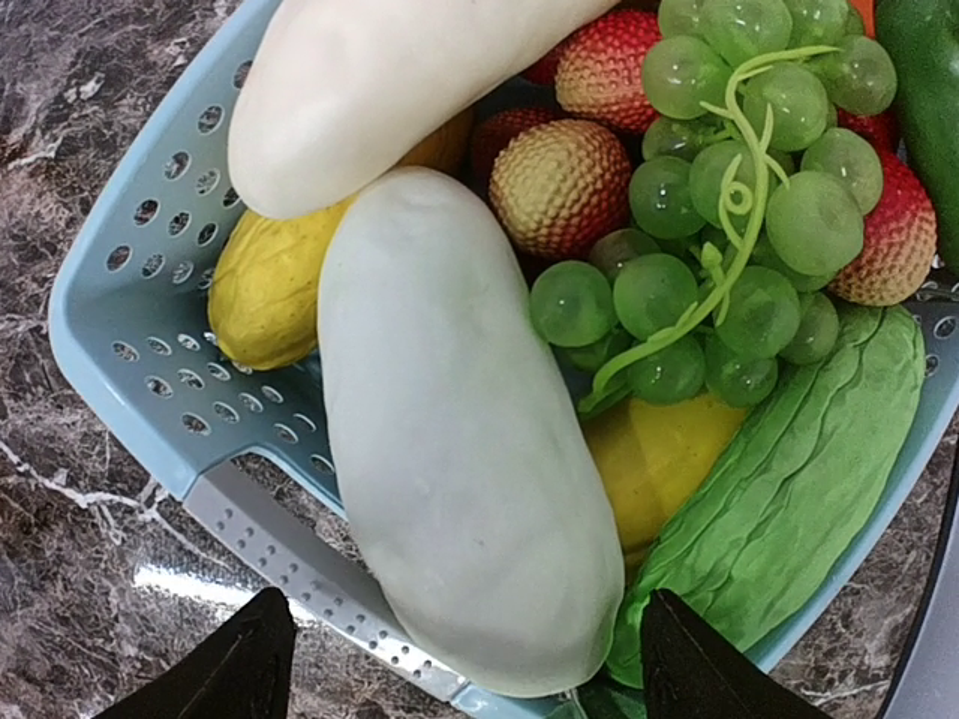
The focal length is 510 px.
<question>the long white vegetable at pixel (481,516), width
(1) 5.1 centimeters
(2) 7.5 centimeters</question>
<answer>(1)</answer>
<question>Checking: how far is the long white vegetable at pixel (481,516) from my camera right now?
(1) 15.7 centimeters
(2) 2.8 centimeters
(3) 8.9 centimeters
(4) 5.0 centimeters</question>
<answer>(3)</answer>
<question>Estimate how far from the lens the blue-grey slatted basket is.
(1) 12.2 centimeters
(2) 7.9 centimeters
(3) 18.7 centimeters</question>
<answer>(1)</answer>
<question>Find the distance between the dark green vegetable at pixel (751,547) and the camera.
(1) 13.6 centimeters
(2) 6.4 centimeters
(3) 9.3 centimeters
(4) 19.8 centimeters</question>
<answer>(3)</answer>
